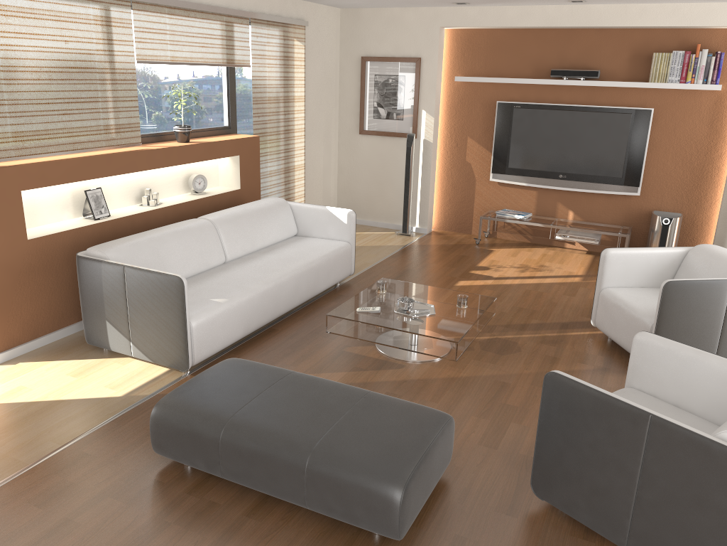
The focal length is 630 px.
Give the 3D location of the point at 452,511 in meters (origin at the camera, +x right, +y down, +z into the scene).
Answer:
(0.39, 1.04, 2.75)

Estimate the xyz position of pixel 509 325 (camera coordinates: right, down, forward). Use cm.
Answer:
(112, 40, 483)

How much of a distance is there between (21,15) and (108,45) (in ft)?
2.20

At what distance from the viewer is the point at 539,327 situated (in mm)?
4807

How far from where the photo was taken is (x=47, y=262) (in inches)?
165

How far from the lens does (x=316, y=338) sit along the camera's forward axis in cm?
448

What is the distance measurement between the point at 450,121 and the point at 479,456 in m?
4.97

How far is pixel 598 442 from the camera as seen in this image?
8.13 feet

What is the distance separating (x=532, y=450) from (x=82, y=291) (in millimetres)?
2899

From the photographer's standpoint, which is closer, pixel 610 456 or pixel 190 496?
pixel 610 456

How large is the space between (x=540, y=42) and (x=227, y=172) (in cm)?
357

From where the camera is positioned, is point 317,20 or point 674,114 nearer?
point 674,114

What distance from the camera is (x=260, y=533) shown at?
2.58 meters

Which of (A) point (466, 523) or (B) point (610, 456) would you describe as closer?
(B) point (610, 456)

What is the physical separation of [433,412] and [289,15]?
4.90 meters

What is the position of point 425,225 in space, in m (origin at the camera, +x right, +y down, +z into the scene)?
(0.74, -0.56, 7.52)

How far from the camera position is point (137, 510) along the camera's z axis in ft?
8.83

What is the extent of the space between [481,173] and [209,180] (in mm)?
3158

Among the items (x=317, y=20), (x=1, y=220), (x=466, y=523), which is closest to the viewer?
(x=466, y=523)

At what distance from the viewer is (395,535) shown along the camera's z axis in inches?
96.7

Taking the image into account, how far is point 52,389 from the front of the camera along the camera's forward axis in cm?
367

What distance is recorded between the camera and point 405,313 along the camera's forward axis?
4173mm

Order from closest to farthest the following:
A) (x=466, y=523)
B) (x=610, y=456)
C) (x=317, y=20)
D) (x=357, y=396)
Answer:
1. (x=610, y=456)
2. (x=466, y=523)
3. (x=357, y=396)
4. (x=317, y=20)
